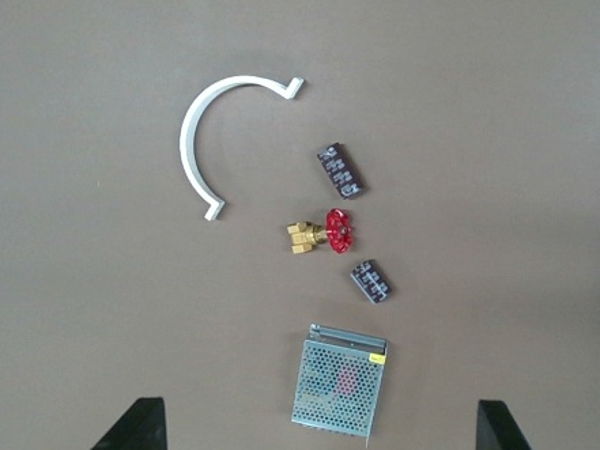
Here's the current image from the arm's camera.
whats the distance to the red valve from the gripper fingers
44.1 centimeters
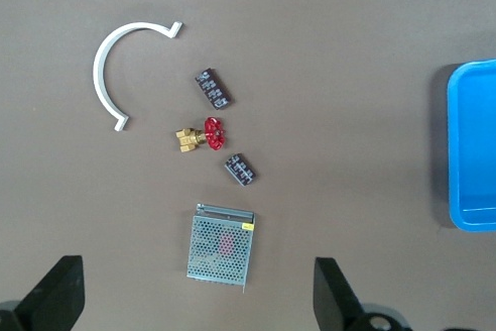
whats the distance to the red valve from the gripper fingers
44.2 centimeters
